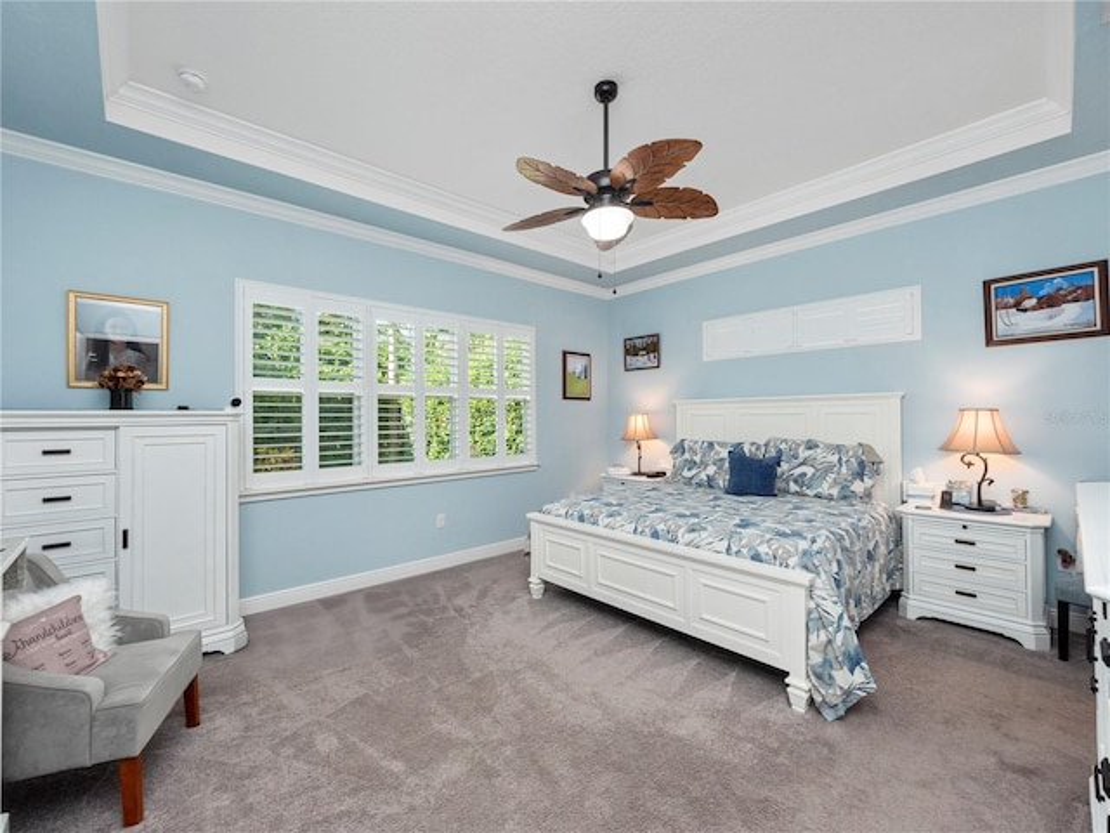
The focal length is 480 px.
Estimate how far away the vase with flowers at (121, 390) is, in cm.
270.1
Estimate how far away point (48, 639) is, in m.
1.656
